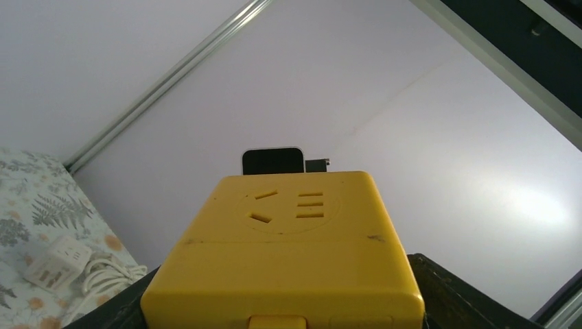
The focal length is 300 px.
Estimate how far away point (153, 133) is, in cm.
77.2
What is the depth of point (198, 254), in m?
0.072
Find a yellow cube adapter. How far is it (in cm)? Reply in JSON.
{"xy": [285, 260], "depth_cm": 6.7}
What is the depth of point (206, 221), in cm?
8.5
